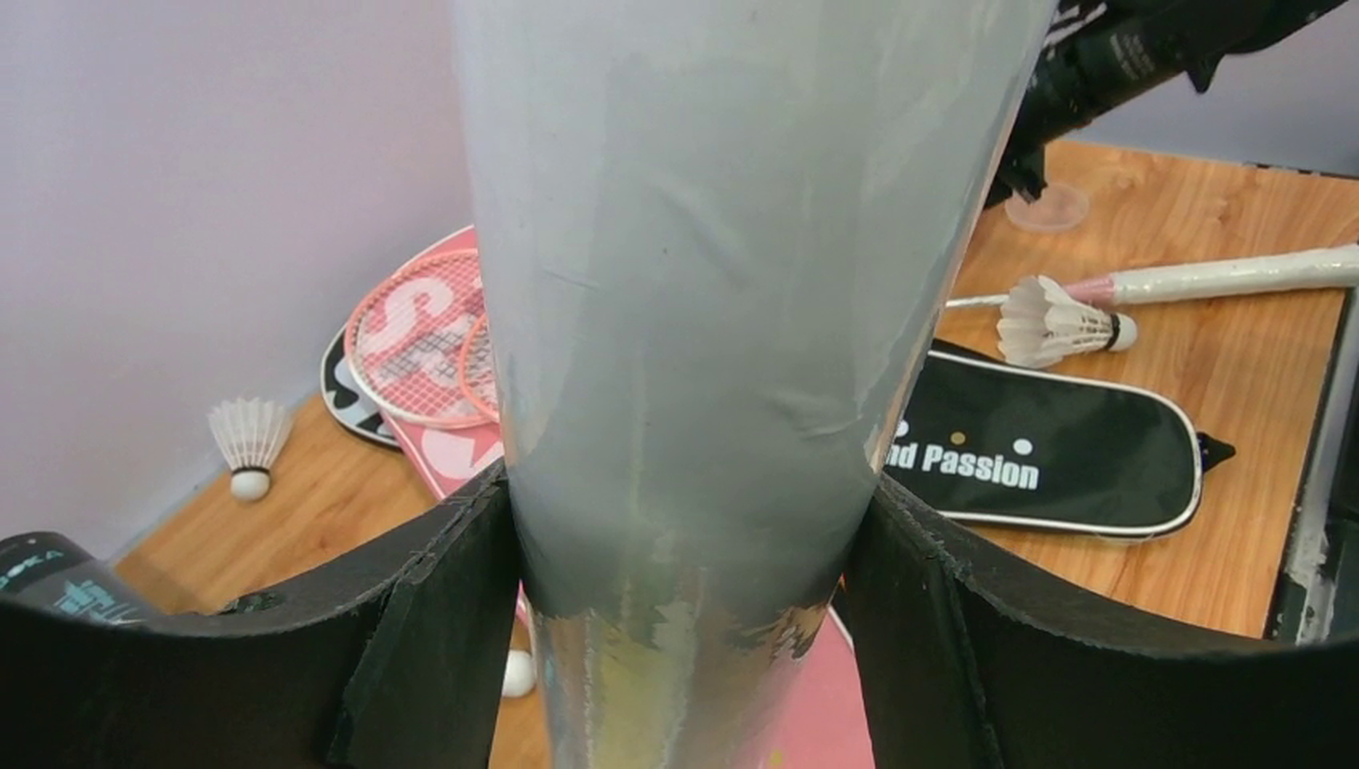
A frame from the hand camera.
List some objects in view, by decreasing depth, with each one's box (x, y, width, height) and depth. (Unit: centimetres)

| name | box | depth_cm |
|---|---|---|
| badminton racket | [345, 250, 150, 179] | 59.3 |
| white shuttlecock | [208, 399, 84, 102] | 56.5 |
| badminton racket | [946, 245, 413, 64] | 48.1 |
| white shuttlecock | [997, 276, 141, 92] | 47.3 |
| black cylindrical container | [0, 532, 159, 91] | 44.4 |

